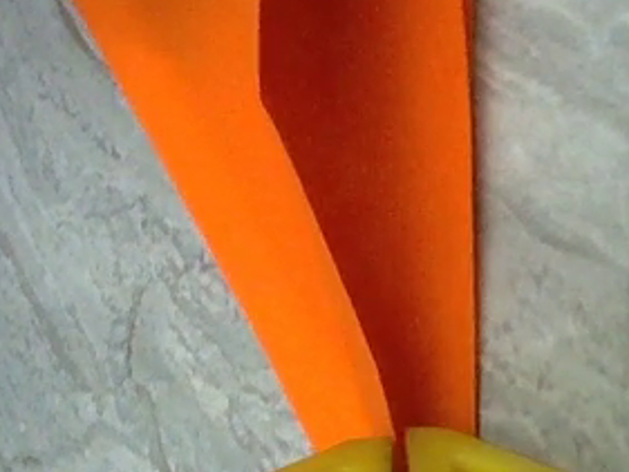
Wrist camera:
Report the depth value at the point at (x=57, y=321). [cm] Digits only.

17.2

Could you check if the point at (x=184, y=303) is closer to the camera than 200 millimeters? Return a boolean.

true

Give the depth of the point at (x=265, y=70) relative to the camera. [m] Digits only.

0.105

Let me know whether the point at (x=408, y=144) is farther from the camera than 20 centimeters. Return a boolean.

false

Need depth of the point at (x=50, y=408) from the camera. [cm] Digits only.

18.0

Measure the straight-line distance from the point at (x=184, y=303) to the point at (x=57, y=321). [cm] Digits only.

4.6

